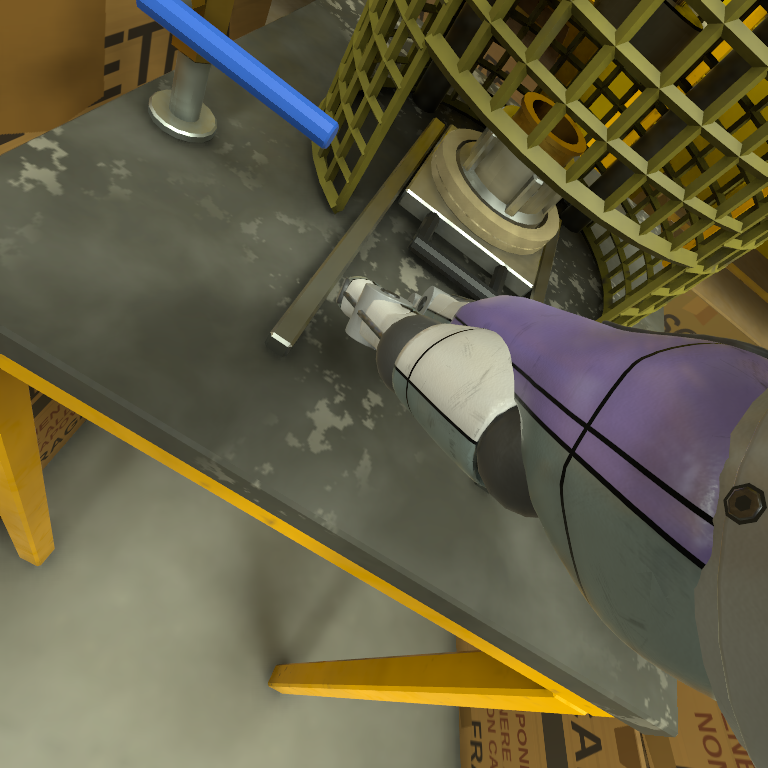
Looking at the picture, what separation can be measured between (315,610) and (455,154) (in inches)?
27.92

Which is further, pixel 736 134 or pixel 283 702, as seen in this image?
pixel 736 134

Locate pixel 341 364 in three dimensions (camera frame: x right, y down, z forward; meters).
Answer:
(-0.022, -0.010, 0.253)

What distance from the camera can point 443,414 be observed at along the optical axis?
0.10 meters

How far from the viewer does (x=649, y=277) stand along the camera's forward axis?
37.6 centimetres

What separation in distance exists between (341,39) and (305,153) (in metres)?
0.17

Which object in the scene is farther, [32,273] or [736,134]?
[736,134]

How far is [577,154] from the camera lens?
0.32 m

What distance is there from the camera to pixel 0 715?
572mm

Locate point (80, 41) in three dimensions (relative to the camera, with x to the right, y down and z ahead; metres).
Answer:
(-0.173, -0.196, 0.281)

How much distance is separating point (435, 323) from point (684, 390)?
7.0 cm

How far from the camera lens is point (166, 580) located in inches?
28.08

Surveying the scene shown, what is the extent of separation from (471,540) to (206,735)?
0.63m

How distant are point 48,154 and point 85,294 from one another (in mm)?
78

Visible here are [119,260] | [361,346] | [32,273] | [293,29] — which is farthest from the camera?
[293,29]

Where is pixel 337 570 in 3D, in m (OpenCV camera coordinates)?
(-0.079, 0.319, 0.841)

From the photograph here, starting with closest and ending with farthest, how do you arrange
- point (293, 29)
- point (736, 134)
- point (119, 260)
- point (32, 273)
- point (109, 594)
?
1. point (32, 273)
2. point (119, 260)
3. point (293, 29)
4. point (109, 594)
5. point (736, 134)

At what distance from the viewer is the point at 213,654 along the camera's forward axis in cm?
69.9

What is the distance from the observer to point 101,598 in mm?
667

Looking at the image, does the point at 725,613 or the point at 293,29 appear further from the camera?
the point at 293,29

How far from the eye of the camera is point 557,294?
38.9cm

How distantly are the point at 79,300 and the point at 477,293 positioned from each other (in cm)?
21.9

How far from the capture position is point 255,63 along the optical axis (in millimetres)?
207
